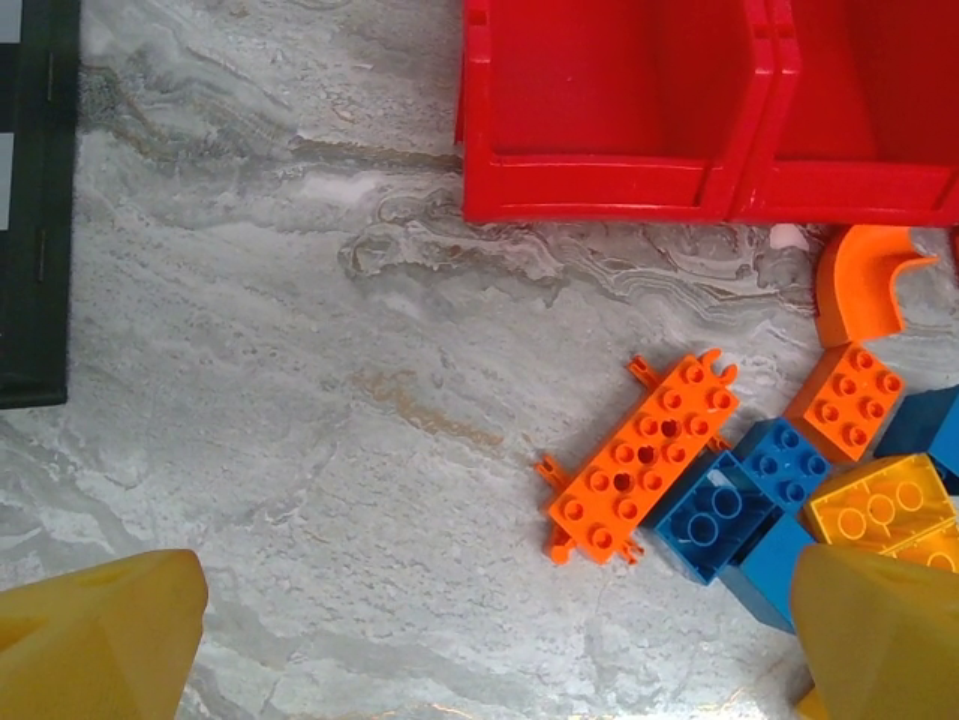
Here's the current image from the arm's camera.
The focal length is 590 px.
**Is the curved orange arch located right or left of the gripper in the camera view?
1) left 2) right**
2

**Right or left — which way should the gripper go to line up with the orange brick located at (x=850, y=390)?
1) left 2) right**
2

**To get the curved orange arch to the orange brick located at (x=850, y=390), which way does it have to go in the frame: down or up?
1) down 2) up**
1

